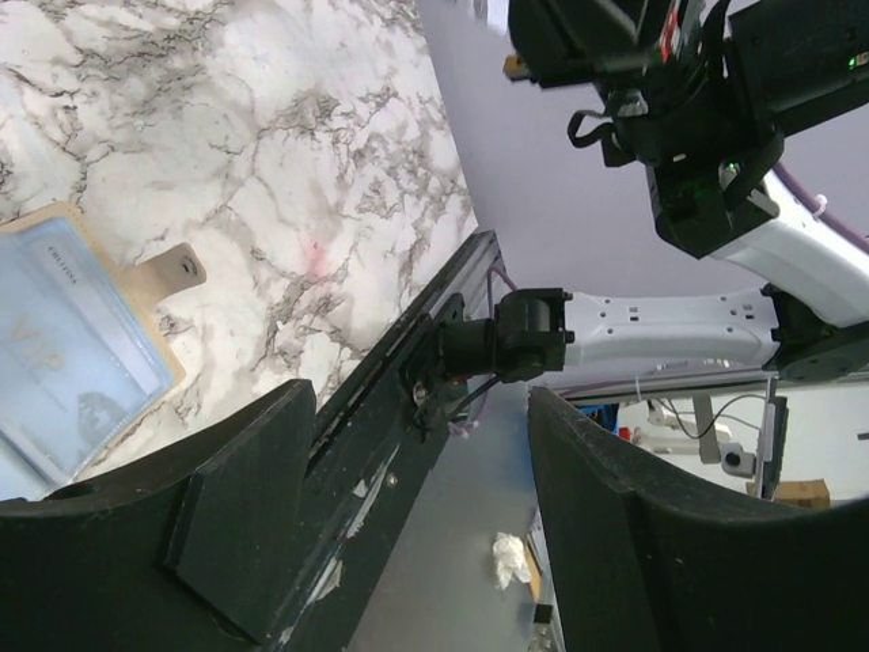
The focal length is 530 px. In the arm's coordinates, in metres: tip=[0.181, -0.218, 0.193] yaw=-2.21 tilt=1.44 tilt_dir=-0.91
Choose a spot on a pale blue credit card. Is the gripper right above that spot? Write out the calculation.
Pale blue credit card: pixel (83, 370)
Going straight down, the gripper lands at: (45, 448)
Error right in the image ≈ 0.005 m
Error up in the image ≈ 0.035 m
Image right, in the arm's axes = (cos(yaw), sin(yaw)) = (cos(-2.21), sin(-2.21)) = (-0.597, -0.803)
Image up, in the arm's axes = (-sin(yaw), cos(yaw)) = (0.803, -0.597)
Move = error right × image right + error up × image up = 0.005 × (-0.597, -0.803) + 0.035 × (0.803, -0.597) = (0.025, -0.025) m
New position = tip + move = (0.181, -0.218) + (0.025, -0.025) = (0.206, -0.243) m
Distance to move = √(0.025² + (-0.025)²) = 0.035 m
Lined up (within 0.02 m)? 0.035 ≥ 0.02, so no
